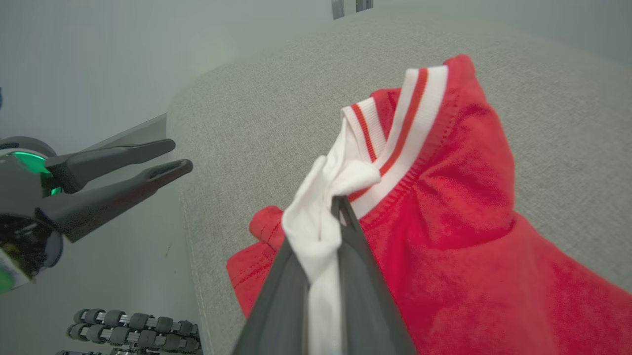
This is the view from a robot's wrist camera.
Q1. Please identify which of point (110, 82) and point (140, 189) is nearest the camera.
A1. Point (140, 189)

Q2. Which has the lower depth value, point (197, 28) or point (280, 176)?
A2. Point (280, 176)

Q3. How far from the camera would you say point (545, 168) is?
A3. 16.2 cm

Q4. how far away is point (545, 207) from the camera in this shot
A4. 14.6 cm

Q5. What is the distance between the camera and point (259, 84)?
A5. 31.8 cm

